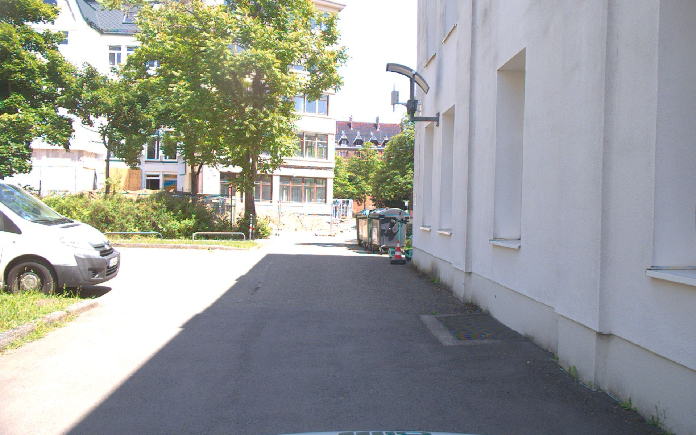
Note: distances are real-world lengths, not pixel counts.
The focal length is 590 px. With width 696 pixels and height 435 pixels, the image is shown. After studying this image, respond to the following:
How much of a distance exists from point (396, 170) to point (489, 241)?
58.1 meters

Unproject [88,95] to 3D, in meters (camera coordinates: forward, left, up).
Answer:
(23.53, 10.66, 4.54)

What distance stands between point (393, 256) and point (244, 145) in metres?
10.7

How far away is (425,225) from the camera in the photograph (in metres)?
13.9

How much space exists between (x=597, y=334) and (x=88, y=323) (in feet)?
19.6

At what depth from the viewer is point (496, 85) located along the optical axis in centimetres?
821

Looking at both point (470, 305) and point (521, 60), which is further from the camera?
point (470, 305)

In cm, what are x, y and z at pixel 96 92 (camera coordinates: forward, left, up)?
(2358, 1034, 466)

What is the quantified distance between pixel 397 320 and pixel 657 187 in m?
4.17

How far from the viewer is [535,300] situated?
21.6 feet

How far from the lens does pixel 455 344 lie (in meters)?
6.56

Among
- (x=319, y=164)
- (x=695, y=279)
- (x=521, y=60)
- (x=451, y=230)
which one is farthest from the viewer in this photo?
(x=319, y=164)

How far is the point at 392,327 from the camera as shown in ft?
24.3

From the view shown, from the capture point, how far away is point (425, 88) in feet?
46.1

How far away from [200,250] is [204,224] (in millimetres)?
6825

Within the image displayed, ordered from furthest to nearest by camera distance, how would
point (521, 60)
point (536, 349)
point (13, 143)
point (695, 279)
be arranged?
point (13, 143) > point (521, 60) > point (536, 349) > point (695, 279)

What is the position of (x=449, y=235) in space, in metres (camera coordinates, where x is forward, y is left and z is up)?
(11.07, -1.81, -0.40)

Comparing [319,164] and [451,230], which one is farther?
[319,164]

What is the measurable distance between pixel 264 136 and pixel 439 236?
1671 cm

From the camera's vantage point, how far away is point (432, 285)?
11322 mm

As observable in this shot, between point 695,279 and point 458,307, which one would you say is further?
point 458,307

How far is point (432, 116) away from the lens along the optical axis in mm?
12933

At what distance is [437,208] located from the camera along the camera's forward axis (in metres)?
12.3
